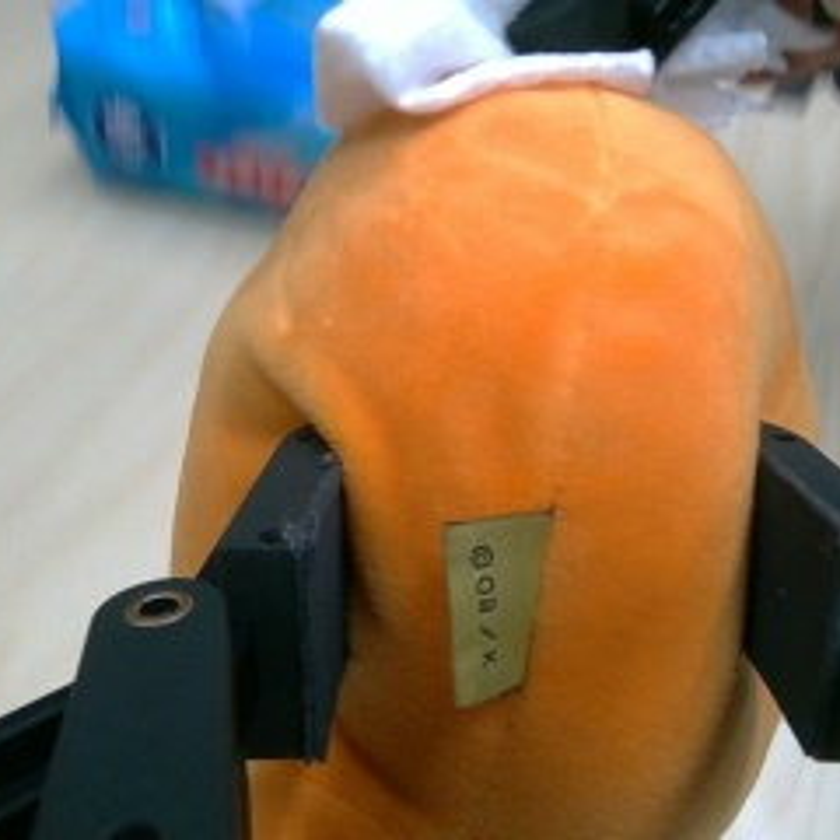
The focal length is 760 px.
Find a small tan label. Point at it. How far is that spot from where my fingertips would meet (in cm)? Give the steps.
Where the fingertips would meet: pixel (533, 470), depth ≈ 11.4 cm
Small tan label: pixel (498, 607), depth ≈ 7.7 cm
Forward = object depth − fingertip depth = 7.7 − 11.4 = -3.7 cm
Right of the fingertips ≈ -0.7 cm
Down from the fingertips ≈ 1.1 cm
Total distance = √(forward² + right² + down²) = √((-3.7)² + (-0.7)² + 1.1²) = 3.9 cm
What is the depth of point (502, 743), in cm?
7.9
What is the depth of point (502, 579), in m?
0.08
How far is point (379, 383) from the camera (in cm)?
8.0
